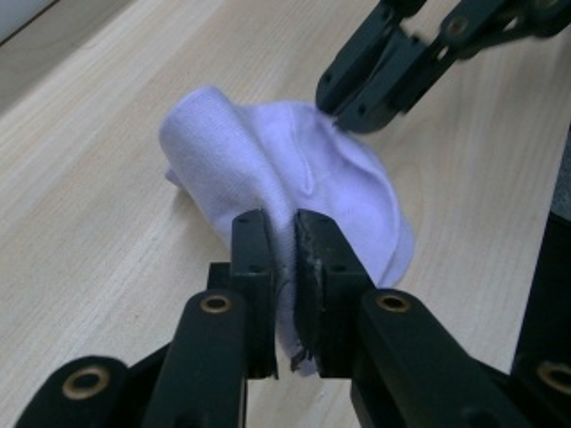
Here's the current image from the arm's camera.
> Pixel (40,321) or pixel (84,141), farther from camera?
I think pixel (84,141).
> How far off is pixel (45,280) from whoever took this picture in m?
0.135m, roughly.
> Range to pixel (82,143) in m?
It's about 0.162m away.
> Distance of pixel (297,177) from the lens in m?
It's 0.106m away.
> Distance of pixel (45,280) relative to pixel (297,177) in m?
Best guess: 0.103m.
